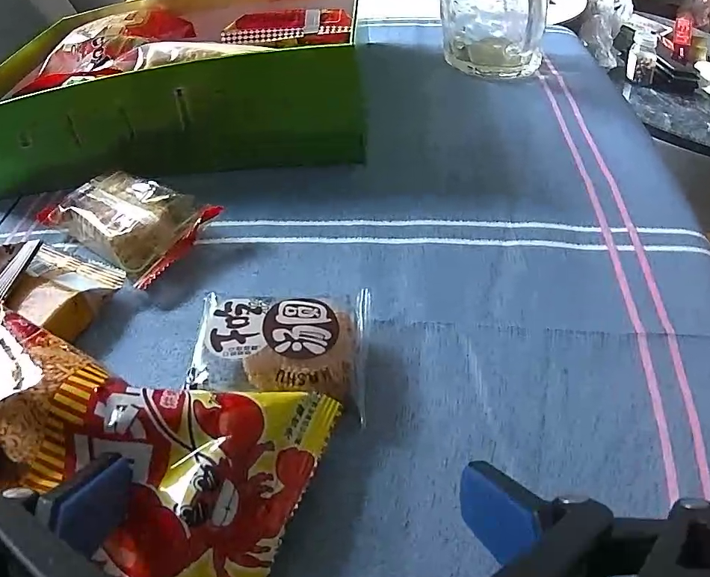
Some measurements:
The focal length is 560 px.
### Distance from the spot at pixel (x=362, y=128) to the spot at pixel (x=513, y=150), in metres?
0.087m

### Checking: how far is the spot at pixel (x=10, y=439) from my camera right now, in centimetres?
13.6cm

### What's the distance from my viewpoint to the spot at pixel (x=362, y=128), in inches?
11.0in

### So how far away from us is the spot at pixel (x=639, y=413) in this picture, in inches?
6.8in

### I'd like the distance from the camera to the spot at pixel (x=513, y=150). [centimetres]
29.7cm

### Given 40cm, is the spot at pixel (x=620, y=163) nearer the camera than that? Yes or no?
Yes

